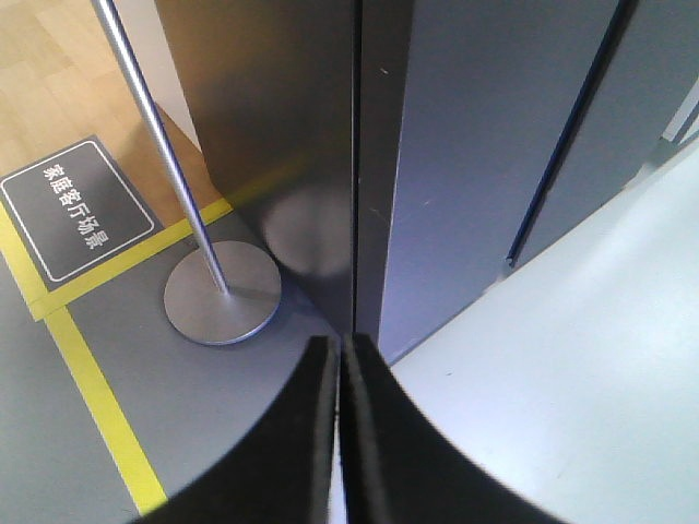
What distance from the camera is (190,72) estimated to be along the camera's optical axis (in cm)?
104.2

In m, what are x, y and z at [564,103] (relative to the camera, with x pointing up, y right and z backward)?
(0.198, 0.331, -0.791)

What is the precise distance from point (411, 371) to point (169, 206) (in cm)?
75.6

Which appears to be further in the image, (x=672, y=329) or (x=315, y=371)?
(x=672, y=329)

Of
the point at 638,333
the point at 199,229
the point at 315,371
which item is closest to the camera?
the point at 315,371

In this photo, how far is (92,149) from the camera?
1.56 metres

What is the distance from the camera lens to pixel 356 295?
36.68 inches

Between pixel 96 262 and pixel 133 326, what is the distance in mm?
219

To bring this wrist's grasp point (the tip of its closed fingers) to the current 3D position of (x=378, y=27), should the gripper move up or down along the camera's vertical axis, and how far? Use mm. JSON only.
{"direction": "up", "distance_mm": 224}

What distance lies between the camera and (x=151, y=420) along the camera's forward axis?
113.6 cm

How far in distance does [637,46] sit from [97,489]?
1.23 meters

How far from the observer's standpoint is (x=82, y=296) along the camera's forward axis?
130.4 cm

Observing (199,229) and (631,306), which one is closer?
(199,229)

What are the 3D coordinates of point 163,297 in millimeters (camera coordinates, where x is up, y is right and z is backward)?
(-138, -410, -1292)

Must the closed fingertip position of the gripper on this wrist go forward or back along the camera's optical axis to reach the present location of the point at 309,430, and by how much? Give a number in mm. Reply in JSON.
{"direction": "back", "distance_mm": 42}

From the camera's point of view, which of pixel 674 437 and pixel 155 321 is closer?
pixel 674 437

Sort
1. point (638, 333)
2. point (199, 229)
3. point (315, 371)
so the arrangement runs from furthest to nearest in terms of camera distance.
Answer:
point (638, 333), point (199, 229), point (315, 371)

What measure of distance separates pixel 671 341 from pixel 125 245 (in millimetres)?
1296

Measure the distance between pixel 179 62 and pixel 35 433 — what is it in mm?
816

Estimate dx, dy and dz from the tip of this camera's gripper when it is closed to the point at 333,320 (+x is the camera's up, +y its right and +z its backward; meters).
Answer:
(-0.144, -0.005, -1.042)

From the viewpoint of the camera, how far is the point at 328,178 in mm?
762

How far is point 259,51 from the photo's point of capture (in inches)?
28.71

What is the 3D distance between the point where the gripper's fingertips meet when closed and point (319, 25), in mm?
519

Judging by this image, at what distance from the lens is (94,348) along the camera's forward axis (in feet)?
4.03

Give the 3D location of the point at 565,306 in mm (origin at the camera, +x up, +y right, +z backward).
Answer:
(-153, 527, -1250)

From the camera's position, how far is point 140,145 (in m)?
1.56

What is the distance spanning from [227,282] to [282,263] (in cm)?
13.5
